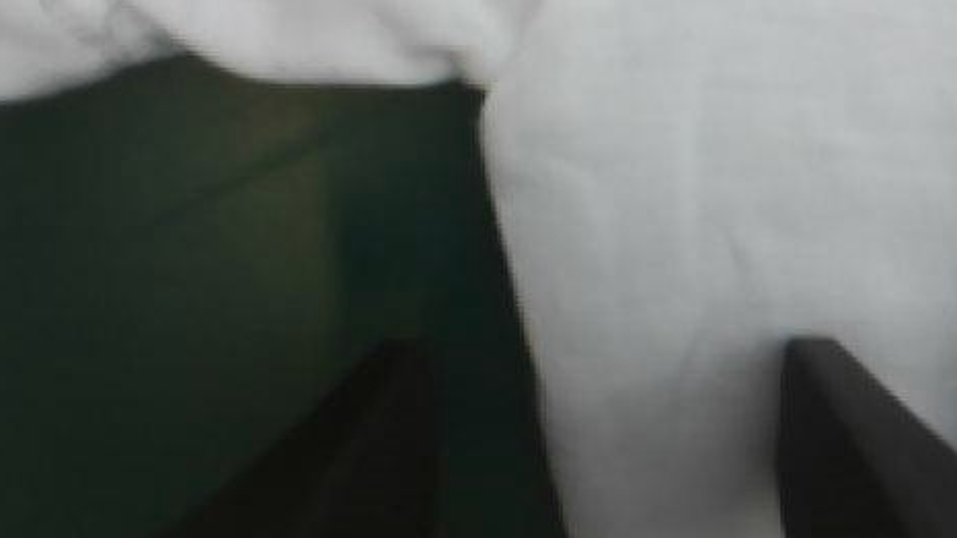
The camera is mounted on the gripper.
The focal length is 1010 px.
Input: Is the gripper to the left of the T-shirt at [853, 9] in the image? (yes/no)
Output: yes
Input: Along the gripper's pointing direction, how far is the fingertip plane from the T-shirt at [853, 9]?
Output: about 0.3 inches
